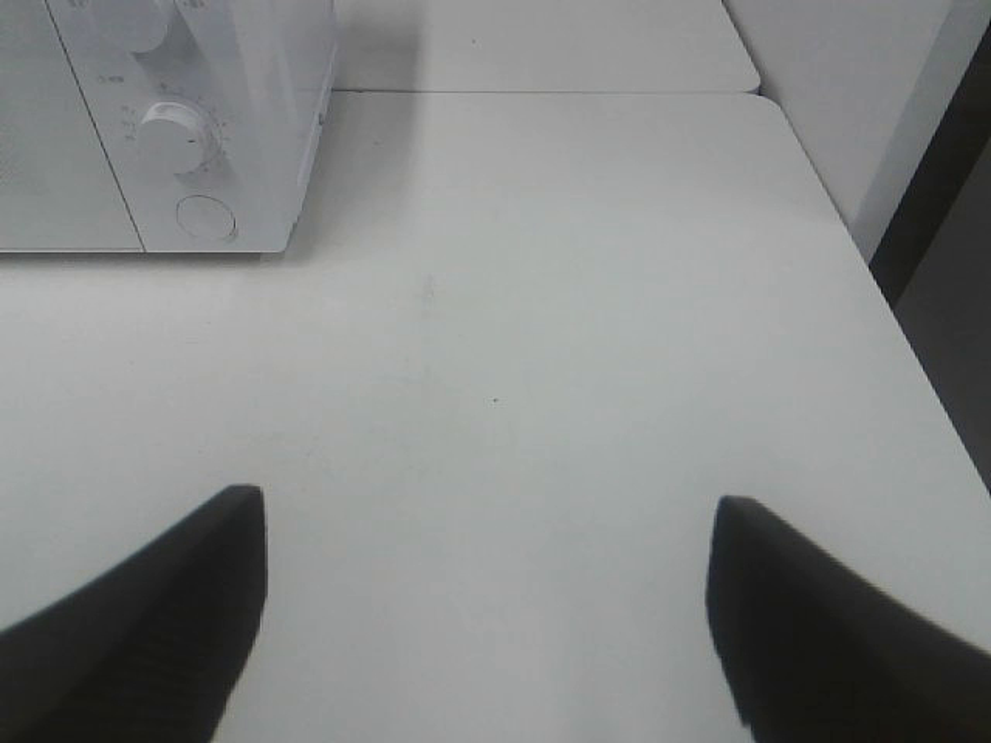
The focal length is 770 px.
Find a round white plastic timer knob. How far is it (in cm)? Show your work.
Location: (135, 27)
Endpoints: (96, 26), (171, 26)
Size in the image = 171 - 96 = 75 px
Physical size ≈ 3.6 cm
Distance = focal length × physical size / size in the image = 770 × 3.6 / 75 = 37.0 cm
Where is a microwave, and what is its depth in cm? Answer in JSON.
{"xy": [163, 119], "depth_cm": 42.0}
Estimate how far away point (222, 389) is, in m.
0.447
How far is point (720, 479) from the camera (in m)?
0.412
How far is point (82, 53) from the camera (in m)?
0.406
